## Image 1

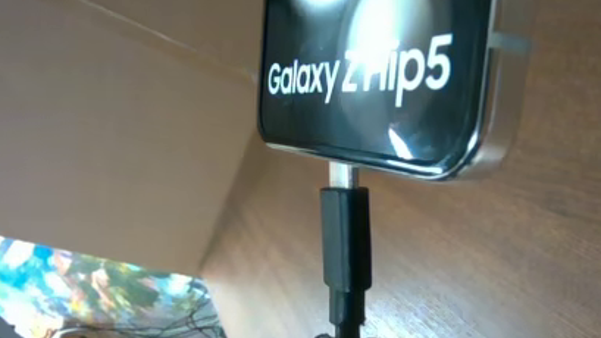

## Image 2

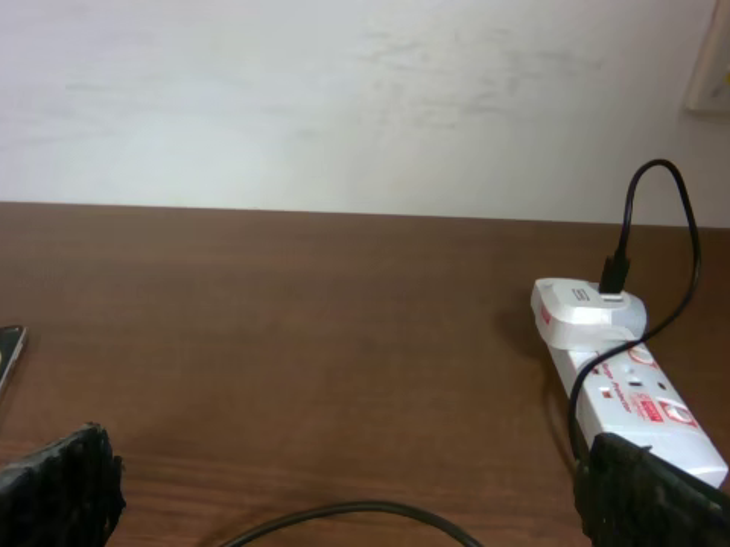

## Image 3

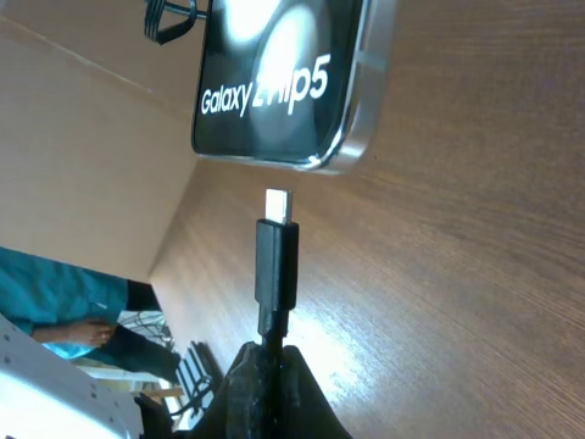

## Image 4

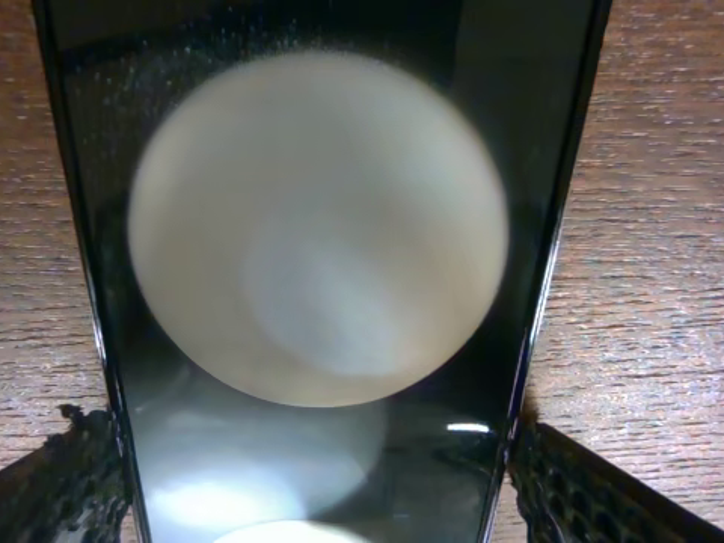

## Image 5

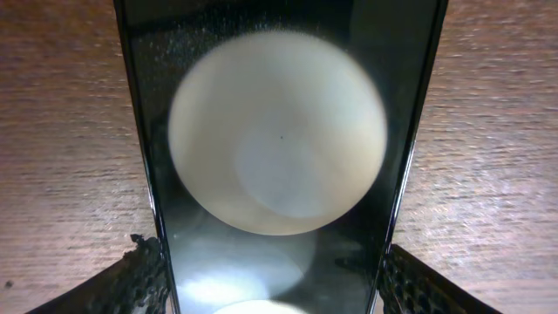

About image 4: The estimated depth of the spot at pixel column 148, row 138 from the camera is 7 cm.
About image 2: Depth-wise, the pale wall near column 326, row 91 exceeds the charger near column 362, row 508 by 28 cm.
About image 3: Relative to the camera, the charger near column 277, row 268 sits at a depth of 8 cm.
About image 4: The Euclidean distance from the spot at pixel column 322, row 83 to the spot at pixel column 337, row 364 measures 4 cm.
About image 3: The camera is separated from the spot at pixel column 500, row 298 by 31 cm.
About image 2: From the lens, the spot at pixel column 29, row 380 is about 35 cm away.
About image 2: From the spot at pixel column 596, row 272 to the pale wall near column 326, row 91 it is 35 cm.
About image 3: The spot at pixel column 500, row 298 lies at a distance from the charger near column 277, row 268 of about 28 cm.
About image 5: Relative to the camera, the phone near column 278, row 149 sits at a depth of 8 cm.
